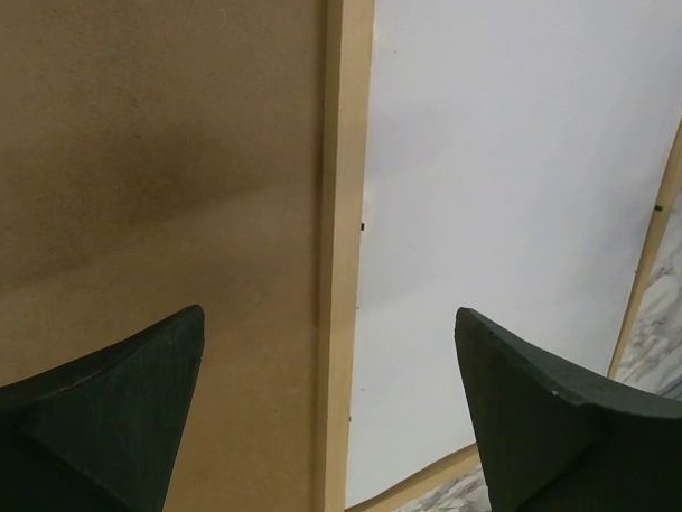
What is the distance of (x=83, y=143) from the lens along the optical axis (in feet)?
0.518

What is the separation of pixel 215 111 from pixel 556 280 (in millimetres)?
292

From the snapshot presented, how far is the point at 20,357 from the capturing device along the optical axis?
0.172 metres

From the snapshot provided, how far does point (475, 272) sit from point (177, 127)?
20.5 centimetres

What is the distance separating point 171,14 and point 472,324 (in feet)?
0.488

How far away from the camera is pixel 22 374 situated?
0.175 metres

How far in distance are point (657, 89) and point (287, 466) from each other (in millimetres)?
379

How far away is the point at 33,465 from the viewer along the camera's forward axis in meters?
0.069

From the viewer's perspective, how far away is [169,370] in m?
0.120

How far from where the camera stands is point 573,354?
40.8 centimetres

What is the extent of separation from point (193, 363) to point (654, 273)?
1.561 ft

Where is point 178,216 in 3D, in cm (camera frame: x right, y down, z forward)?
(-6.8, -1.6, 18.4)

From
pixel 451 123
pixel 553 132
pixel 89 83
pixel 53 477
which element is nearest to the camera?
pixel 53 477

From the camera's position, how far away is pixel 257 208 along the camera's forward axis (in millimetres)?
200

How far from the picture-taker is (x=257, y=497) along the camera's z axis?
0.868 ft

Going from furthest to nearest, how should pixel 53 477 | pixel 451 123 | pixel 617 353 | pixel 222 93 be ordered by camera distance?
pixel 617 353
pixel 451 123
pixel 222 93
pixel 53 477

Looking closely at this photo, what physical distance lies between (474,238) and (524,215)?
0.047 meters

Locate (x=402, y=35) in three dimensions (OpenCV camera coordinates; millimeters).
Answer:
(29, -104, 206)

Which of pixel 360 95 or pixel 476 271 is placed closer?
pixel 360 95

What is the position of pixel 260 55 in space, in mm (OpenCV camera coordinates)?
(-32, -81, 177)

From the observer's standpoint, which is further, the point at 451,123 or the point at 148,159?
the point at 451,123

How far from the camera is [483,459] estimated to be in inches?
4.67
